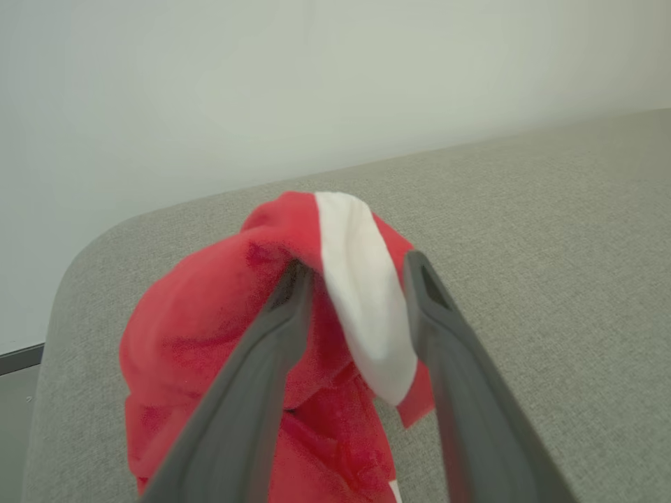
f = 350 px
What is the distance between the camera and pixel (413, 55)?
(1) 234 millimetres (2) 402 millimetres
2
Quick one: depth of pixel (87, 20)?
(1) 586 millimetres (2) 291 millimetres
2
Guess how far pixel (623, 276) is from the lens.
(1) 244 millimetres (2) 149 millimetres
1
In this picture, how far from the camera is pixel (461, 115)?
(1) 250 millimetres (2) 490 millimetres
2
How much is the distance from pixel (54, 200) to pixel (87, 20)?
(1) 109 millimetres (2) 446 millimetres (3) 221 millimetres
3
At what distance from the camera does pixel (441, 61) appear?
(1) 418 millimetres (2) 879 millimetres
1
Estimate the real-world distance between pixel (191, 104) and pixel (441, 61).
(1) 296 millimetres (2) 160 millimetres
1
